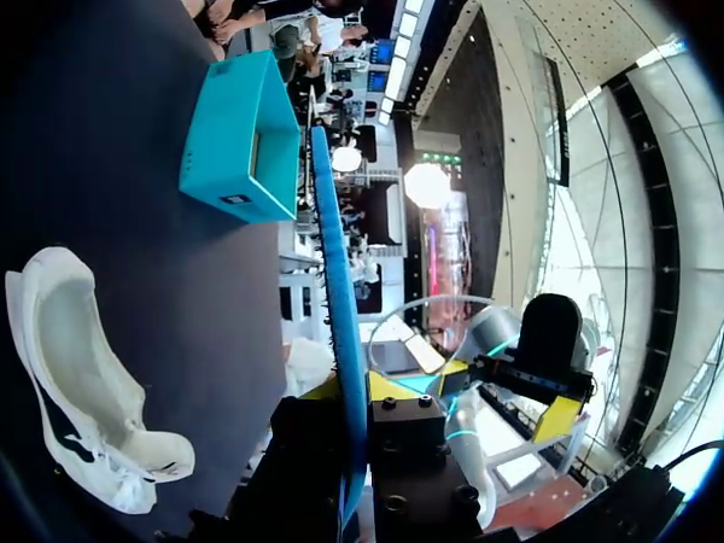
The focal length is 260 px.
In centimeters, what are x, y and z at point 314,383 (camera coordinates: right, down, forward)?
(-28.2, 66.1, 139.6)

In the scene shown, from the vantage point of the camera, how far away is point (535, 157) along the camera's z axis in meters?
4.318

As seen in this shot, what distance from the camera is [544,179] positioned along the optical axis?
4229 millimetres

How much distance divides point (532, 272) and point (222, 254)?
19.282 feet

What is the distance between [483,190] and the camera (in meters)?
5.730

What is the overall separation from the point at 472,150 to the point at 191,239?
713.9 centimetres

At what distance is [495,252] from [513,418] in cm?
385.9

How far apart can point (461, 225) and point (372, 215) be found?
2416mm

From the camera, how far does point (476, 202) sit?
6090 mm

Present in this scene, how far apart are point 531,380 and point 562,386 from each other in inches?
1.38

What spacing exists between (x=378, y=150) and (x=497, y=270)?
4619 millimetres

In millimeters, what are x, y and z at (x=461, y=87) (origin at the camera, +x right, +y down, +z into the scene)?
(2903, -5364, 5596)

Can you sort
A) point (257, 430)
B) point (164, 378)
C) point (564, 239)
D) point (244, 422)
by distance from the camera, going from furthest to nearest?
point (564, 239)
point (257, 430)
point (244, 422)
point (164, 378)

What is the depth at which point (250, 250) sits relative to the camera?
692mm

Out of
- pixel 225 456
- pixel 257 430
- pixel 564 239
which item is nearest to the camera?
pixel 225 456

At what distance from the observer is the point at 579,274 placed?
3.640 meters

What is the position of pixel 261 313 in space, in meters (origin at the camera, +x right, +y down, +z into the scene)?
(-0.322, 0.133, 0.765)

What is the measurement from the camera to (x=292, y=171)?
0.695m

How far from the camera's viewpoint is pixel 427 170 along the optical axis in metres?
4.611

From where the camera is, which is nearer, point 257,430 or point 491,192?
point 257,430

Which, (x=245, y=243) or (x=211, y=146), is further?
(x=245, y=243)

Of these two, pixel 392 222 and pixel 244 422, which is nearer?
pixel 244 422

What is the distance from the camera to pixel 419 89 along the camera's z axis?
631.3cm
